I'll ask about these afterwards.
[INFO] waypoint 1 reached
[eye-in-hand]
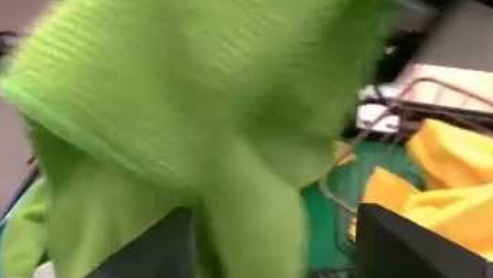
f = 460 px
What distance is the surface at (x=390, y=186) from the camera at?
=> roughly 51.9 cm
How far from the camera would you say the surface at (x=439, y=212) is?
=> roughly 45.6 cm
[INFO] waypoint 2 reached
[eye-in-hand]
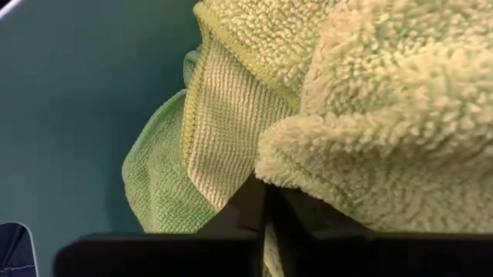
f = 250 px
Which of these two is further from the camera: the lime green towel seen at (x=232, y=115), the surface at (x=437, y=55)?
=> the lime green towel seen at (x=232, y=115)
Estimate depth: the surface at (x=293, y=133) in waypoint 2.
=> roughly 7.9 cm
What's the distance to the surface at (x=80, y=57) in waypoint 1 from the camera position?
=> roughly 10.6 cm
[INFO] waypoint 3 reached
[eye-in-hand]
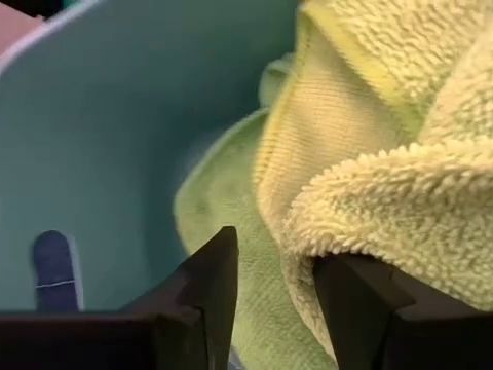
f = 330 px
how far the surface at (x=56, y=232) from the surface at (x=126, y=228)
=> roughly 3.9 cm
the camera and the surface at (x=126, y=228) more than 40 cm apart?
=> no
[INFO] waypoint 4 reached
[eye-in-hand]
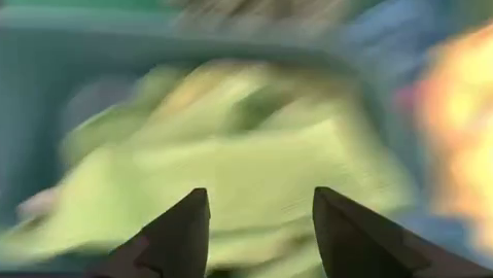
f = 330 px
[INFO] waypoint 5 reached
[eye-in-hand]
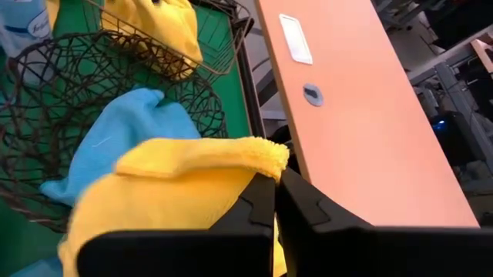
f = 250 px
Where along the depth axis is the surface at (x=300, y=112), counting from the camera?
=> roughly 67.2 cm
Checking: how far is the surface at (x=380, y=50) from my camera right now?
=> roughly 108.1 cm
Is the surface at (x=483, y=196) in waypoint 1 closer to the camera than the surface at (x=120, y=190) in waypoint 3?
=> no
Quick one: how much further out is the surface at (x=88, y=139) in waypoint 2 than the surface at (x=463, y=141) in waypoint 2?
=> roughly 10.0 cm
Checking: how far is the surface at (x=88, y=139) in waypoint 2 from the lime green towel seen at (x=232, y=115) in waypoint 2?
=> roughly 11.3 cm
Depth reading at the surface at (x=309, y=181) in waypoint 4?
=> roughly 18.5 cm
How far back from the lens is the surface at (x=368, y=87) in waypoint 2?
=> roughly 7.2 cm
